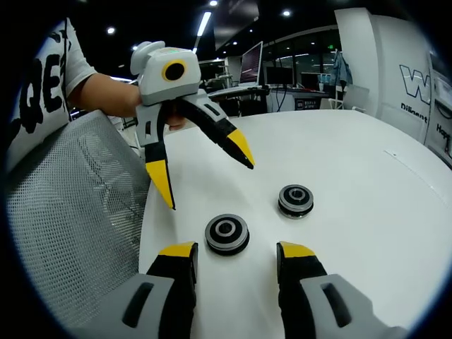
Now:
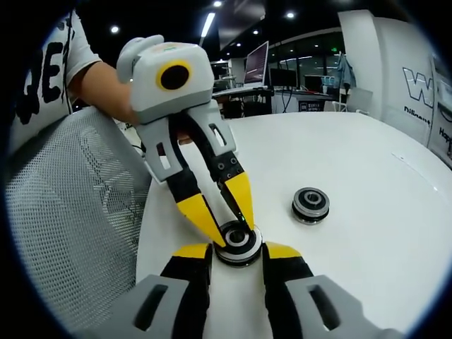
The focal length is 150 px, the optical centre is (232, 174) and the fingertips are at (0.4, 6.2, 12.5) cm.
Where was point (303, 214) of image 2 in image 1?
[288, 209]
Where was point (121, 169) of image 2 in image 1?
[121, 170]
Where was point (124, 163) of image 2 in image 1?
[123, 164]
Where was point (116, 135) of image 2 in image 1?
[115, 138]
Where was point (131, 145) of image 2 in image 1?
[129, 147]
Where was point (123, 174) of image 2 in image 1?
[122, 175]
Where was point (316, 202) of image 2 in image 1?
[300, 198]
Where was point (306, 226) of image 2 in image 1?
[292, 220]
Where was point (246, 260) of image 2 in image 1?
[233, 249]
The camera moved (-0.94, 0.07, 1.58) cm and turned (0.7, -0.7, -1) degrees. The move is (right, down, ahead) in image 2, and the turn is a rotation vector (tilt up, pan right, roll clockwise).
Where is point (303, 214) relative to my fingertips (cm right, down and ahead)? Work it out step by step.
In image 1: (288, 209)
Lens distortion: too large to triangulate
Estimated depth ≈ 13.2 cm
Right of the camera ≈ 6.9 cm
Down from the camera ≈ 3.9 cm
Offset = (right, down, depth) - fingertips = (6.9, 3.9, 13.2) - (0.4, 6.2, 12.5) = (6.5, -2.3, 0.7) cm
Is that point where the fingertips would close? no
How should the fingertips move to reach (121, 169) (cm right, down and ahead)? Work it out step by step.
In image 1: (121, 170)
Lens distortion: too large to triangulate
Estimated depth ≈ 19.9 cm
Right of the camera ≈ -18.3 cm
Down from the camera ≈ -0.8 cm
Offset = (right, down, depth) - fingertips = (-18.3, -0.8, 19.9) - (0.4, 6.2, 12.5) = (-18.7, -7.0, 7.4) cm
Is that point where the fingertips would close? no
